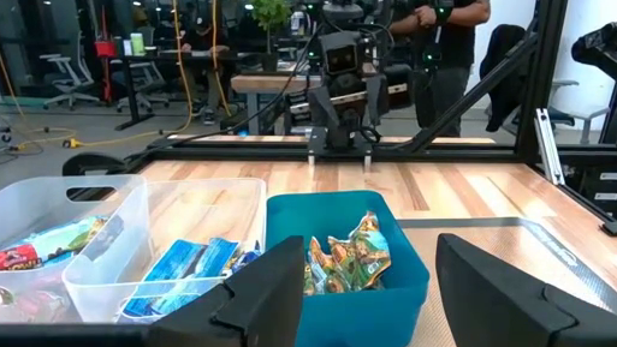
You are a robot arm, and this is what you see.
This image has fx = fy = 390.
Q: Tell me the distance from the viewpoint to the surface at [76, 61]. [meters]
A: 3.919
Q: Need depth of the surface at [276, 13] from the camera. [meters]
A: 2.358
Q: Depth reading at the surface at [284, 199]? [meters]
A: 0.433
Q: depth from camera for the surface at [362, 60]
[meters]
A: 0.550
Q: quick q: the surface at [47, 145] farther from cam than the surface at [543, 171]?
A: Yes.
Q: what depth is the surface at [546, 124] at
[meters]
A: 0.694
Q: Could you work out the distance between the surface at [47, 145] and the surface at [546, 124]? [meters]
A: 3.567
